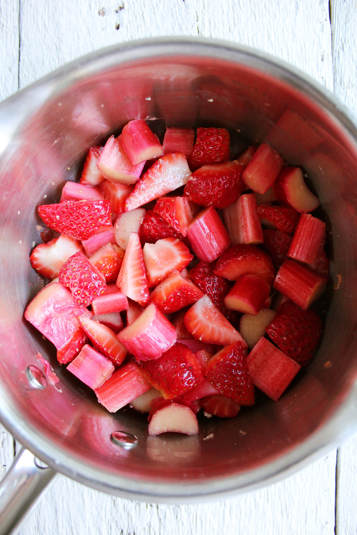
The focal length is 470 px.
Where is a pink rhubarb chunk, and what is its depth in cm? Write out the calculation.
Location: (149, 335)
Opposite edges: (128, 350), (168, 320)
Size in the image = √((168 - 128)² + (350 - 320)²) = 50 px
Actual size ≈ 2.3 cm
Distance = focal length · actual size / size in the image = 470 · 2.3 / 50 = 21.6 cm
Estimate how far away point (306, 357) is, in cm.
22.1
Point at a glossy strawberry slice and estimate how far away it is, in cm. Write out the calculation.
Location: (77, 217)
Opposite edges: (39, 216), (110, 218)
Size in the image = √((110 - 39)² + (218 - 216)²) = 71 px
Actual size ≈ 3.4 cm
Distance = focal length · actual size / size in the image = 470 · 3.4 / 71 = 22.5 cm
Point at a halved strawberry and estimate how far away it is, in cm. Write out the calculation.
Location: (134, 273)
Opposite edges: (131, 232), (137, 302)
Size in the image = √((137 - 131)² + (302 - 232)²) = 70 px
Actual size ≈ 3.4 cm
Distance = focal length · actual size / size in the image = 470 · 3.4 / 70 = 22.8 cm
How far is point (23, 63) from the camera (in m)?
0.254
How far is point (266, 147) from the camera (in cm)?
22.7
